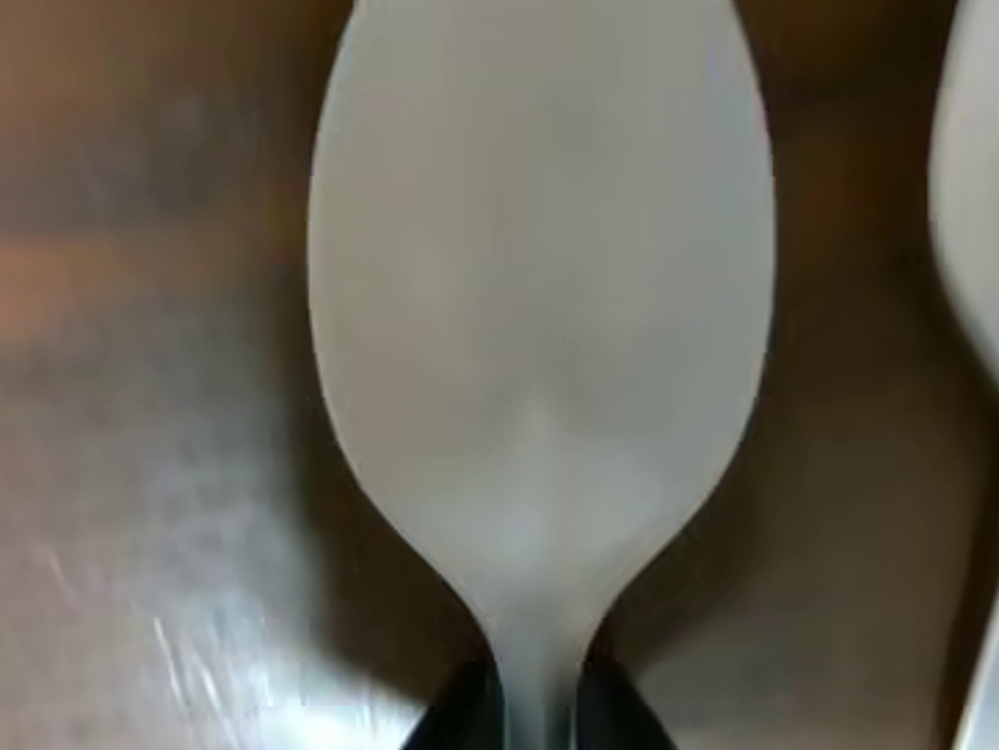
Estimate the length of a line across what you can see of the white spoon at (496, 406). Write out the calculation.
True size ≈ 3.8 cm
Edges: (329, 406), (749, 406)
Size in pixels = 749 − 329 = 420 px
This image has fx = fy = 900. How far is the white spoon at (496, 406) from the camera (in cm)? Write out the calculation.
Distance from the camera = focal length × true size ÷ size in pixels = 900 × 3.8 ÷ 420 = 8.1 cm
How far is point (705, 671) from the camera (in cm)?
9.5
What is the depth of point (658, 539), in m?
0.085
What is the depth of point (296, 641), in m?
0.095
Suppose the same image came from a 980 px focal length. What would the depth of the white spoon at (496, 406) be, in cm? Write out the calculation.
Distance from the camera = focal length × true size ÷ size in pixels = 980 × 3.8 ÷ 420 = 8.9 cm
